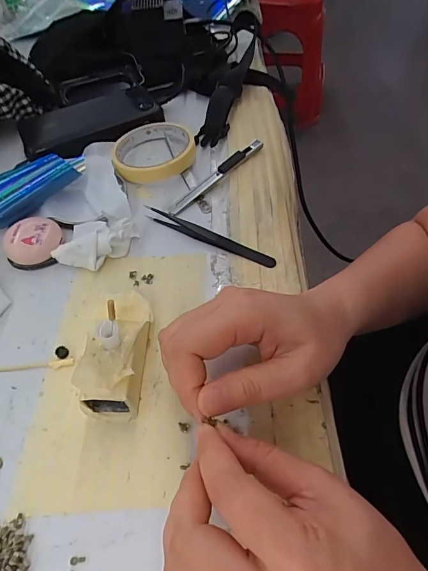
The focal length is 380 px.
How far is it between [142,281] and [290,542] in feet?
0.74

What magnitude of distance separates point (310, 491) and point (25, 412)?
0.640 feet

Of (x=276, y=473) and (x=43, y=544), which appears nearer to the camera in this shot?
(x=276, y=473)

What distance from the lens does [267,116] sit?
47.2 cm

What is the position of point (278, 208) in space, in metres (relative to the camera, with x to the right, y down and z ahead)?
(0.061, -0.074, 0.368)

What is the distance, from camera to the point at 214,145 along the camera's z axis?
0.43 m

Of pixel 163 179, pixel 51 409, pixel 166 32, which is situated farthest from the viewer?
pixel 166 32

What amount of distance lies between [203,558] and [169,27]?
1.935 feet

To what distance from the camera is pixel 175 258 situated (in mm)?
342

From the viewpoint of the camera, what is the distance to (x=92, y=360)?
0.25 metres

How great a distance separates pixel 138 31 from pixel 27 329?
0.43 meters

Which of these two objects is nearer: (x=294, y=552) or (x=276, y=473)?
(x=294, y=552)

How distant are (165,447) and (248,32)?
0.58 metres

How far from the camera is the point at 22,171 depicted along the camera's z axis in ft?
1.14

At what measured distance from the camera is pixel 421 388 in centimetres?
34.3

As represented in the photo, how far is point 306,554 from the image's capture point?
140mm

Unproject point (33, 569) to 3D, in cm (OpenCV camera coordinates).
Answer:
(-9.9, 15.6, 21.2)

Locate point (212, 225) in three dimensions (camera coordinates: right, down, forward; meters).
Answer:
(-0.002, -0.056, 0.361)

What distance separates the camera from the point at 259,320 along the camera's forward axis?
205 millimetres

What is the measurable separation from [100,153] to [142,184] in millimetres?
67

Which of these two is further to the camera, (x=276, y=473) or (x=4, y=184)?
(x=4, y=184)

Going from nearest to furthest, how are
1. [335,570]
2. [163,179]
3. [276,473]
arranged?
[335,570] < [276,473] < [163,179]

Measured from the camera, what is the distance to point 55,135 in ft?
1.37
